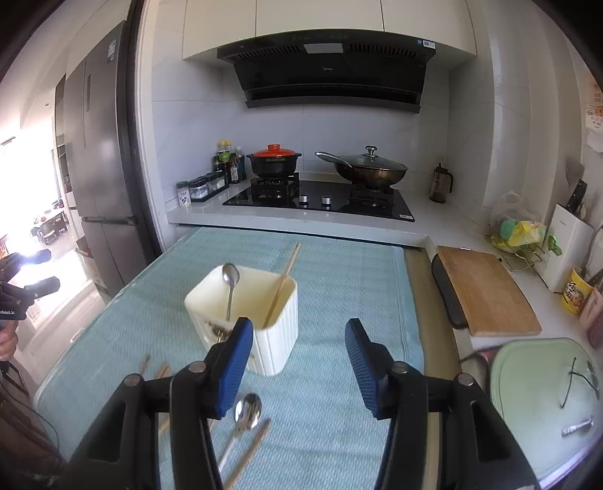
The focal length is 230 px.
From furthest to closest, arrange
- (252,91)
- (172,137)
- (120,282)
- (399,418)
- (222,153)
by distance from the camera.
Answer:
(120,282)
(222,153)
(252,91)
(172,137)
(399,418)

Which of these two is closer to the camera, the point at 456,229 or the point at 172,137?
the point at 456,229

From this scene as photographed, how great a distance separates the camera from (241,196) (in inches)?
38.31

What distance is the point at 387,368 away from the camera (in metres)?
0.075

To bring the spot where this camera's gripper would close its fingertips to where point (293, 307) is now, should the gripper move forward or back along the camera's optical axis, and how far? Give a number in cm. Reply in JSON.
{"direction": "forward", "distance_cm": 23.1}

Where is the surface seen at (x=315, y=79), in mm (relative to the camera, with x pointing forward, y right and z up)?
(820, 80, 828)

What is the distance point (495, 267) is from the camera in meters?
0.457

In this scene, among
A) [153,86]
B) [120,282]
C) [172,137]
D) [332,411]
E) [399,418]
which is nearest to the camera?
[399,418]

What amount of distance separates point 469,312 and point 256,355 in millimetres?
396

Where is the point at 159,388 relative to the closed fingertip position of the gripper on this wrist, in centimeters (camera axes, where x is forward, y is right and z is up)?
(-6.4, -5.2, -1.1)

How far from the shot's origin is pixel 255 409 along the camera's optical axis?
0.285 m

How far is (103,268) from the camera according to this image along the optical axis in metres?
1.269

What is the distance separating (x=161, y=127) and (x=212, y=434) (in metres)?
1.033

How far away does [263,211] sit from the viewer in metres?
0.818

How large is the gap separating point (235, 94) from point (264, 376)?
1.379 m

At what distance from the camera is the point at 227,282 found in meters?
0.416

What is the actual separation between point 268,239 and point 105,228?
1.064 metres

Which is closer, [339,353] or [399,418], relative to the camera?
[399,418]

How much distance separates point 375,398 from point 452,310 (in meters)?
0.447

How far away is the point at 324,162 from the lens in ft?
3.825

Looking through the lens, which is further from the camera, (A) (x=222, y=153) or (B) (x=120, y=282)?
(B) (x=120, y=282)

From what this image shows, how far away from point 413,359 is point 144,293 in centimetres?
66.1

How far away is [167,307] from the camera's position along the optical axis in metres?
0.491

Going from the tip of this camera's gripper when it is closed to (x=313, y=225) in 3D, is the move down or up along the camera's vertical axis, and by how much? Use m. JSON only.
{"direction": "up", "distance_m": 0.152}

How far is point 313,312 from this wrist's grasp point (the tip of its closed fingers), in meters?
0.366

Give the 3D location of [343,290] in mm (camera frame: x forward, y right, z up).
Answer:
(544, 109, -71)

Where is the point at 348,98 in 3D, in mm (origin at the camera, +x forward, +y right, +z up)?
(878, 238, 765)
